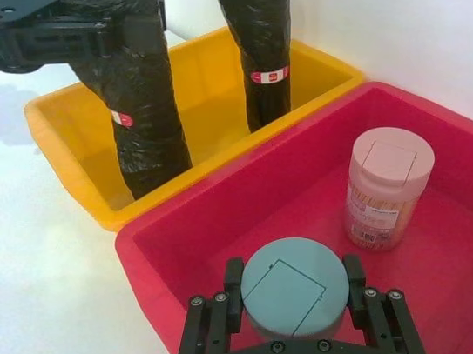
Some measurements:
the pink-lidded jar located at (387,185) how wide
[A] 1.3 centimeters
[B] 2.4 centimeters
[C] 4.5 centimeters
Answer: C
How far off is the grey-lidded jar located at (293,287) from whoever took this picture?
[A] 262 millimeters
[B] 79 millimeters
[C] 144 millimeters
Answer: C
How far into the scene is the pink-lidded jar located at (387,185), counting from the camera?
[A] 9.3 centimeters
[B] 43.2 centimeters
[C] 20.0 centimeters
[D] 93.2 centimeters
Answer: C
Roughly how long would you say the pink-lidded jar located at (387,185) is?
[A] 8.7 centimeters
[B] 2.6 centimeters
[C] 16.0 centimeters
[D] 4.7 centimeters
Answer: A
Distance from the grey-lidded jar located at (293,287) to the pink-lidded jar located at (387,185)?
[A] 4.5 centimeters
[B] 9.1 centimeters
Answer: B
